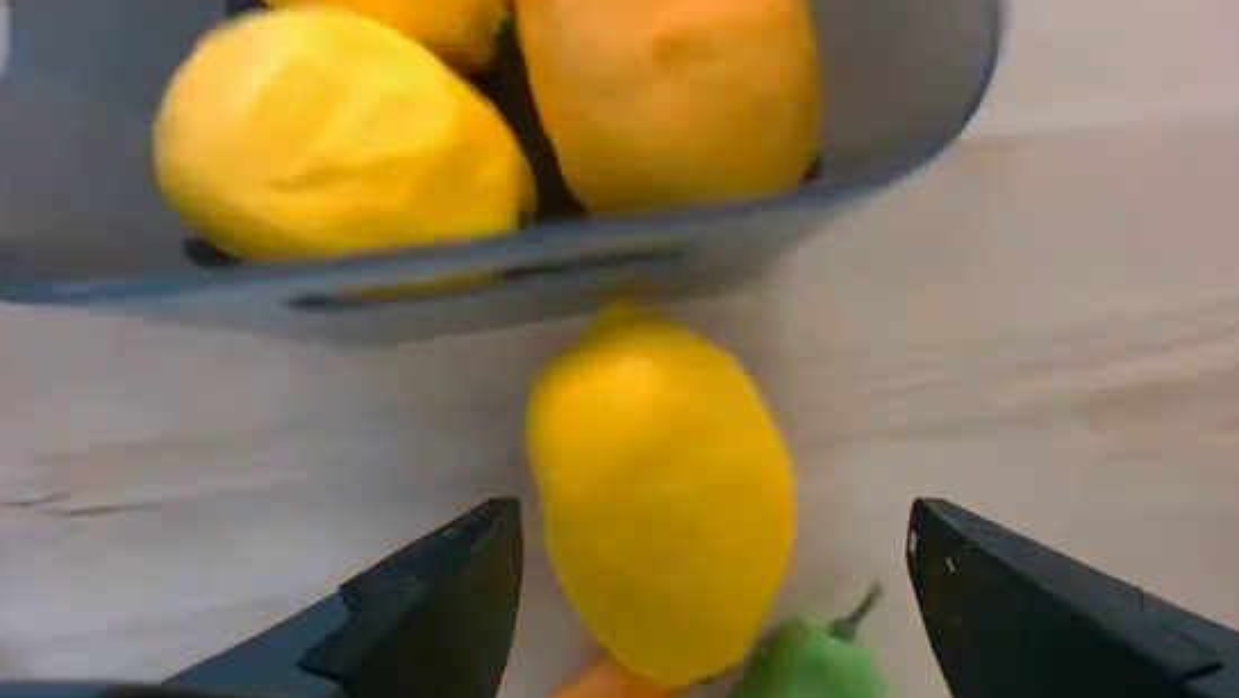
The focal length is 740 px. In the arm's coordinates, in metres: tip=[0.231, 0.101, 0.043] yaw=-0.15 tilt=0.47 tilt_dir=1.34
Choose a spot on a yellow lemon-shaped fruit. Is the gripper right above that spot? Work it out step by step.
Yellow lemon-shaped fruit: at (658, 521)
Going straight down, the gripper lands at: (712, 531)
Offset right in the image ≈ -0.009 m
Offset up in the image ≈ 0.002 m
Image right, in the arm's axes = (cos(yaw), sin(yaw)) = (cos(-0.15), sin(-0.15)) = (0.989, -0.149)
Image up, in the arm's axes = (-sin(yaw), cos(yaw)) = (0.149, 0.989)
Move = offset right × image right + offset up × image up = -0.009 × (0.989, -0.149) + 0.002 × (0.149, 0.989) = (-0.009, 0.003) m
Goal = tip + move = (0.231, 0.101) + (-0.009, 0.003) = (0.222, 0.104) m
Distance to move = √((-0.009)² + 0.003²) = 0.009 m
Lined up (within 0.02 m)? 0.009 < 0.02, so yes
